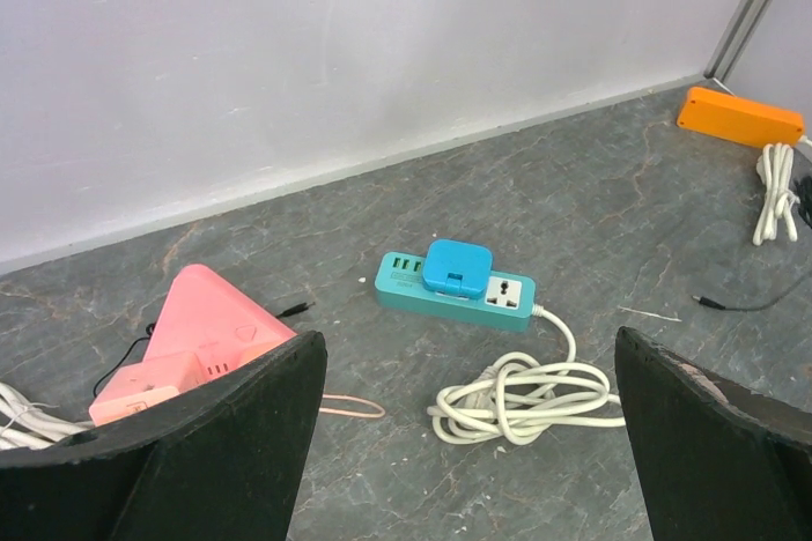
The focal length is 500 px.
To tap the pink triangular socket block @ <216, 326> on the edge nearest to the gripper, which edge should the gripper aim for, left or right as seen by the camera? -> right
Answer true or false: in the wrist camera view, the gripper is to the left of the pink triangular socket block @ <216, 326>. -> false
